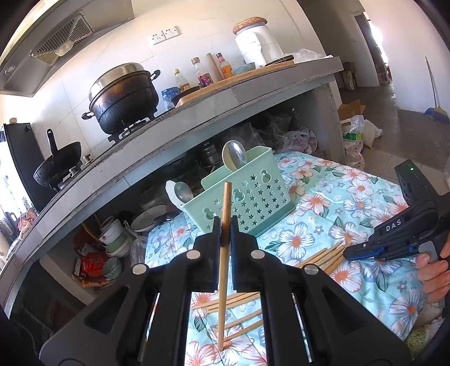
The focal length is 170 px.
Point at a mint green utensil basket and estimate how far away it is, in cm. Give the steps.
Location: (261, 201)
Endpoints: (219, 168), (260, 233)
Apparent size = sqrt((260 - 219)**2 + (233 - 168)**2) = 77 px
True size ~ 15.2 cm
Distance = focal length * true size / apparent size = 170 * 15.2 / 77 = 33.6 cm
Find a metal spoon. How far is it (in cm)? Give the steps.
Location: (233, 154)
Endpoints: (222, 159), (245, 151)
Apparent size = sqrt((245 - 222)**2 + (159 - 151)**2) = 24 px
True size ~ 4.3 cm
Distance = focal length * true size / apparent size = 170 * 4.3 / 24 = 30.5 cm
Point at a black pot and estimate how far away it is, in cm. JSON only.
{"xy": [130, 99], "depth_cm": 47.9}
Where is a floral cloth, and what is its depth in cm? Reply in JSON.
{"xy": [341, 202], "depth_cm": 28.3}
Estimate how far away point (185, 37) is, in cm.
76.5
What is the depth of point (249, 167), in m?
0.284
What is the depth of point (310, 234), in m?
0.262
